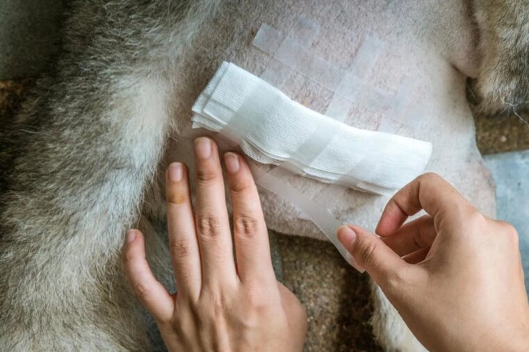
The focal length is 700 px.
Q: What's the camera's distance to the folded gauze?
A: Around 375 mm
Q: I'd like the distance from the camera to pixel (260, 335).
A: Around 416 mm
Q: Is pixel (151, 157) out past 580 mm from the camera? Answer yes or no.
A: No
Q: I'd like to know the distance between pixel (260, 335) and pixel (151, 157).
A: Around 123 mm
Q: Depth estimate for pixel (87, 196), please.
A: Around 384 mm
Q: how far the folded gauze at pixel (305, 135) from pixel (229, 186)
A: Around 59 mm
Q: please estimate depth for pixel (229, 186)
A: Around 403 mm
